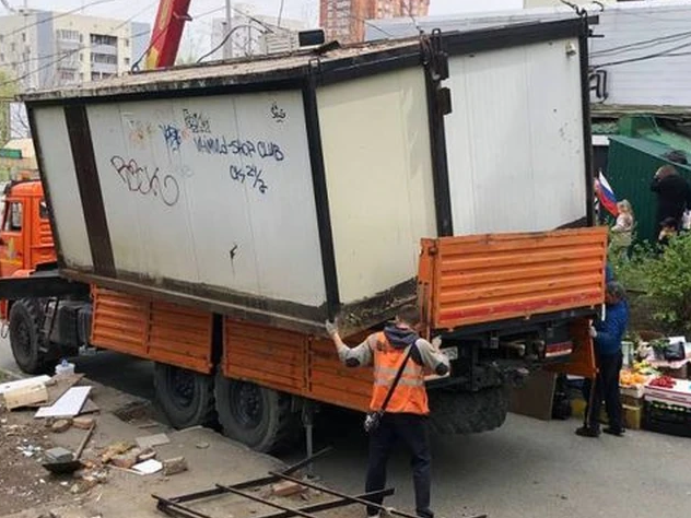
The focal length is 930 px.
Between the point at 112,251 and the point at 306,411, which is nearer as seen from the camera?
the point at 306,411

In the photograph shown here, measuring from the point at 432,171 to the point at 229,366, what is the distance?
103 inches

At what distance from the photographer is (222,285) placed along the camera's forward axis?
7.86m

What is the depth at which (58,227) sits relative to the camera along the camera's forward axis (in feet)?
33.2

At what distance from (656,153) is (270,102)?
1096 centimetres

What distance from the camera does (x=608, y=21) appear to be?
64.5 feet

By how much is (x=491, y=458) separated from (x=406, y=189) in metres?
2.71

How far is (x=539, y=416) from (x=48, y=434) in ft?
15.8

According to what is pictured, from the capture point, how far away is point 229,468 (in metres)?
7.50

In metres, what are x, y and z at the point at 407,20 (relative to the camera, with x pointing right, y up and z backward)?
(1.57, 6.08, -23.62)

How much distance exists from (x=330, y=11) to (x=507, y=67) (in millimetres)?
35947

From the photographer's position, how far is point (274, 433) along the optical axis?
800cm

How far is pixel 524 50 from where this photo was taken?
306 inches

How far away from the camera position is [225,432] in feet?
28.2

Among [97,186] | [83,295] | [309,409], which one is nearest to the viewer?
[309,409]

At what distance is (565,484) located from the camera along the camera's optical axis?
7.61 m

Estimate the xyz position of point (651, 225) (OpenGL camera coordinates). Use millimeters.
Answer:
(5105, 558, -15645)

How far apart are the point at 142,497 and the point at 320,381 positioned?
5.38 feet

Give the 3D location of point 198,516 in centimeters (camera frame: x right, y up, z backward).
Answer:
(-93, -162, -585)

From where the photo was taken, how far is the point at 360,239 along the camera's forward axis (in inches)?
270

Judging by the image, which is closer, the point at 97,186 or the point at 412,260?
the point at 412,260

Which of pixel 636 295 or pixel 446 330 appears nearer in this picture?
pixel 446 330

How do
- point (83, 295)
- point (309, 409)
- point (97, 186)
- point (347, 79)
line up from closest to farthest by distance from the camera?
point (347, 79) < point (309, 409) < point (97, 186) < point (83, 295)
